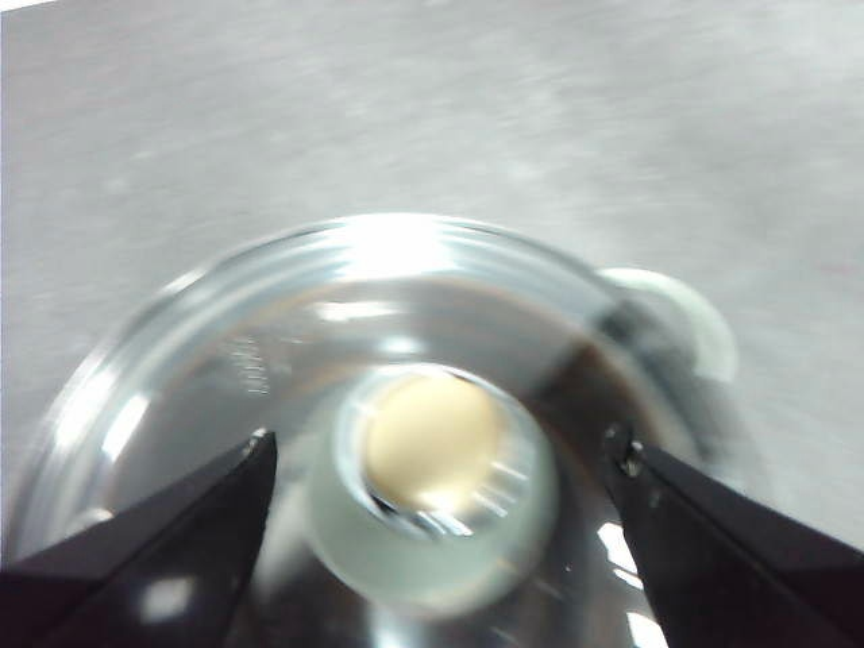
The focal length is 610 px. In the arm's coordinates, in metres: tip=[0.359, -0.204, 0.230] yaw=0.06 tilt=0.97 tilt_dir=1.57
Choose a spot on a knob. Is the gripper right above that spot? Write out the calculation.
Knob: pixel (432, 486)
Where the gripper would land: (434, 482)
Gap right in the image ~ -0.001 m
Gap up in the image ~ -0.001 m
Image right, in the arm's axes = (cos(yaw), sin(yaw)) = (cos(0.06), sin(0.06)) = (0.998, 0.060)
Image up, in the arm's axes = (-sin(yaw), cos(yaw)) = (-0.060, 0.998)
Move = gap right * image right + gap up * image up = -0.001 * (0.998, 0.060) + (-0.001) * (-0.060, 0.998) = (-0.001, -0.001) m
New position = tip + move = (0.359, -0.204) + (-0.001, -0.001) = (0.358, -0.205) m
Distance to move = sqrt((-0.001)**2 + (-0.001)**2) = 0.001 m
Lined up (within 0.02 m)? 0.001 < 0.02, so yes
